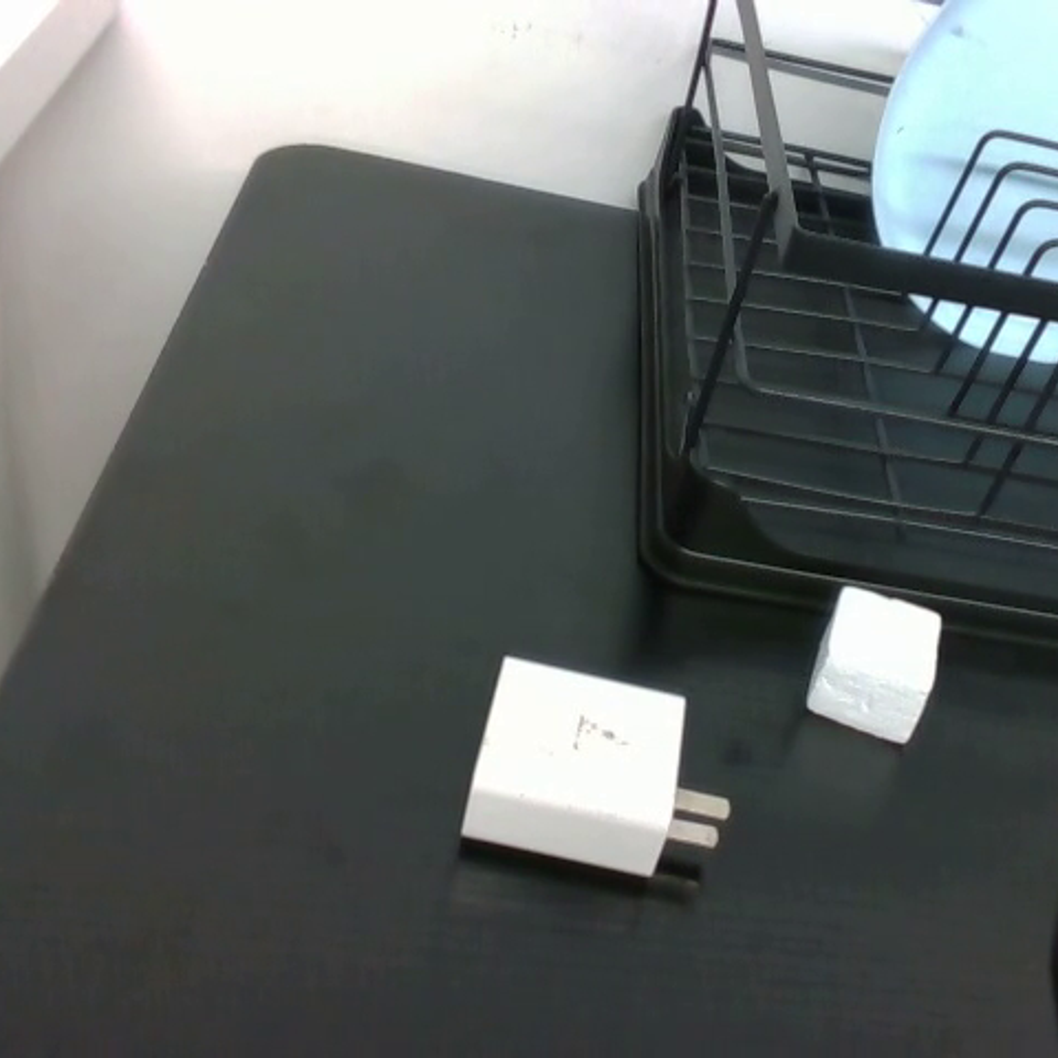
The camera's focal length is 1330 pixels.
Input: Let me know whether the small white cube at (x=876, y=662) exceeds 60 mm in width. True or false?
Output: False.
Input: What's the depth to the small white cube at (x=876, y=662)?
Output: ~443 mm.
